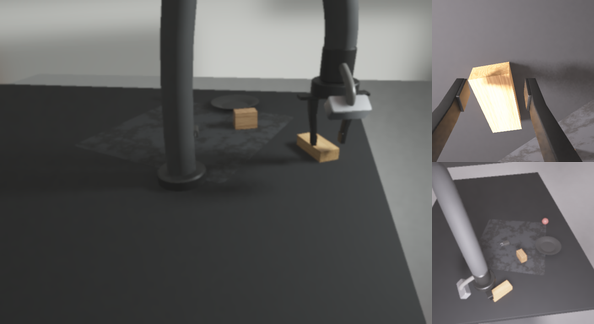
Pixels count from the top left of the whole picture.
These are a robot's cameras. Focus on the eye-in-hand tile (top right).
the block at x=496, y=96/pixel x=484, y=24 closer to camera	pixel x=484, y=24
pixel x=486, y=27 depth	12 centimeters
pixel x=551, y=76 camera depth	15 centimeters
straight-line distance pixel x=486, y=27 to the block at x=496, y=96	7 centimeters
